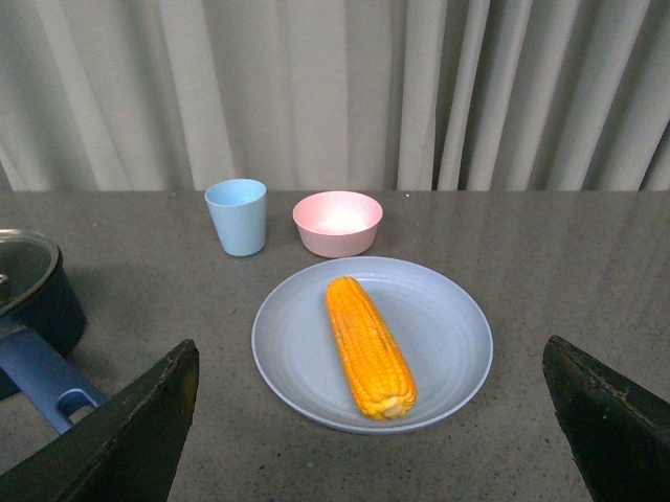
[request] Would it be wrong to say the part of the plate at (440, 335) is in the right half of the picture?
[reply] No
[request] Which side edge, left or right, would the plate at (440, 335) leave the frame through if it took the shortest horizontal path out?
[reply] Right
